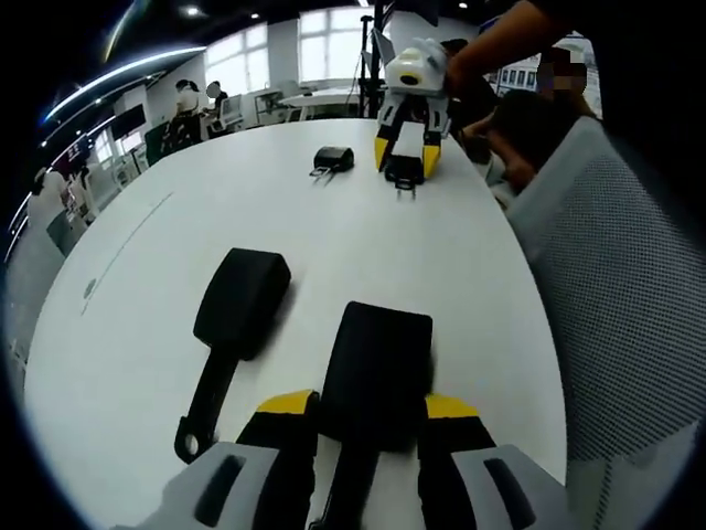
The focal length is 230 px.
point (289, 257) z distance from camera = 19.1 cm.
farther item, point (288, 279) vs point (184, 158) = Point (184, 158).
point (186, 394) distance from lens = 11.2 cm.
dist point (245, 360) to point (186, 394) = 5.5 cm.
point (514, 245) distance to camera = 20.5 cm.
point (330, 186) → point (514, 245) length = 22.4 cm.
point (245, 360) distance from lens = 13.1 cm.
